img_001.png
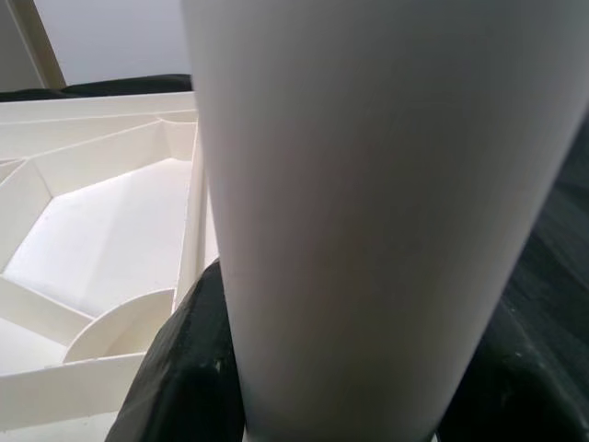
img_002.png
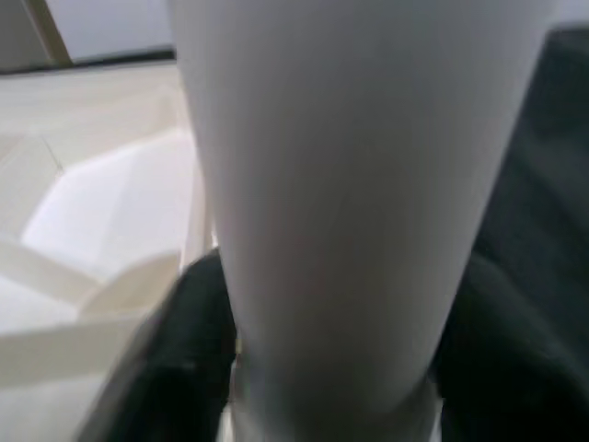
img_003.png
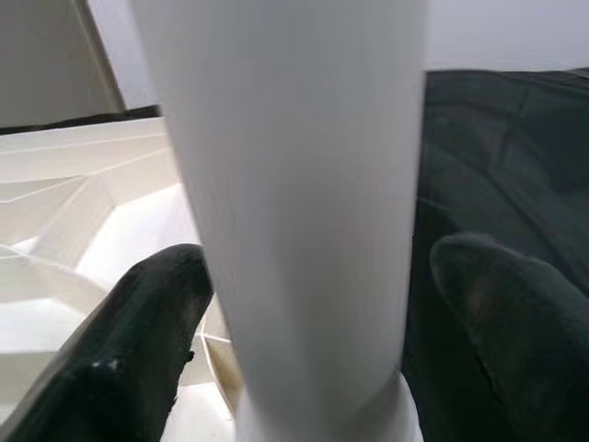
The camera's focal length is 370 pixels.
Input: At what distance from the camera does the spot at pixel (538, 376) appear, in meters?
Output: 0.062
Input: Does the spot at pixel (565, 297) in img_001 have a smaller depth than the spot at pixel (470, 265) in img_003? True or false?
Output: false
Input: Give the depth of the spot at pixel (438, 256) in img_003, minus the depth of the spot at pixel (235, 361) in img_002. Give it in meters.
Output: 0.033
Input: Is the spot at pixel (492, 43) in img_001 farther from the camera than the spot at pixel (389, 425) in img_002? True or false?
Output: false
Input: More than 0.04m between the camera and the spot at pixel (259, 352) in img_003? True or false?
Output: true
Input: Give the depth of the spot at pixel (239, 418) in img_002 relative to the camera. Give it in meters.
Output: 0.071
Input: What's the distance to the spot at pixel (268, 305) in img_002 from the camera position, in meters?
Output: 0.054
